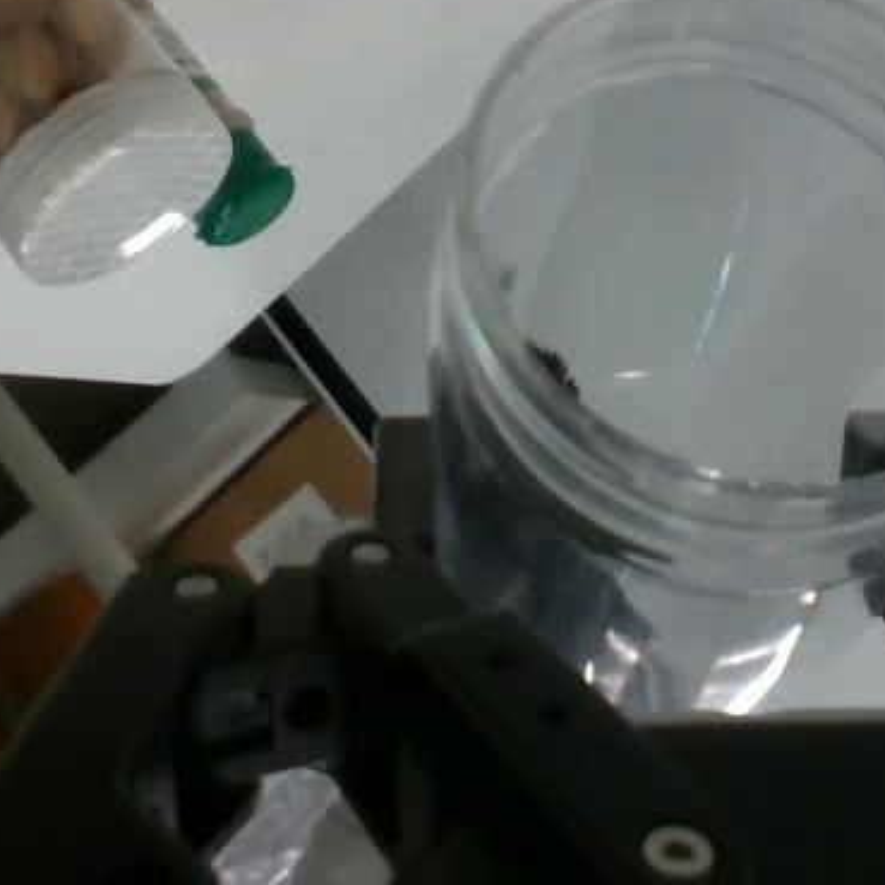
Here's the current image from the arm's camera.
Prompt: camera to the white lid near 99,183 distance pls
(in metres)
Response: 0.363 metres from the camera.

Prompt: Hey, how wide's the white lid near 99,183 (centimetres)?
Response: 6.1 centimetres wide.

